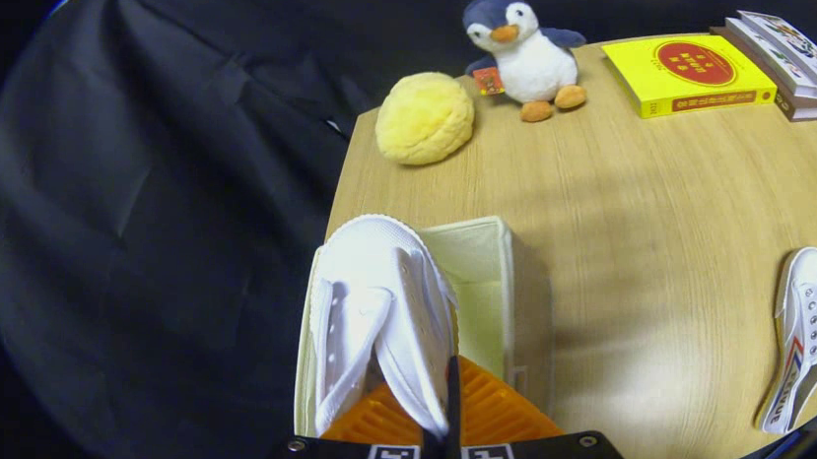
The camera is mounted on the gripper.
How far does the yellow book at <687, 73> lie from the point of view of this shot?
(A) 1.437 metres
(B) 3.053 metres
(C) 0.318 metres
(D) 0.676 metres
C
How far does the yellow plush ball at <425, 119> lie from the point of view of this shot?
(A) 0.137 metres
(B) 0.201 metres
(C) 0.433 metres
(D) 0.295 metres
C
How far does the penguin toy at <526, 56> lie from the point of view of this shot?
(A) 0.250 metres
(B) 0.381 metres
B
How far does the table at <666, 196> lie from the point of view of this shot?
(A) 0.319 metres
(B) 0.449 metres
A
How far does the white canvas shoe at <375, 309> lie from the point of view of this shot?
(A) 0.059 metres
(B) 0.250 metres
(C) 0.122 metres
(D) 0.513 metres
C
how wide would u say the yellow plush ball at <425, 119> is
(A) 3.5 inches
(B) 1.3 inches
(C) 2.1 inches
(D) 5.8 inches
D
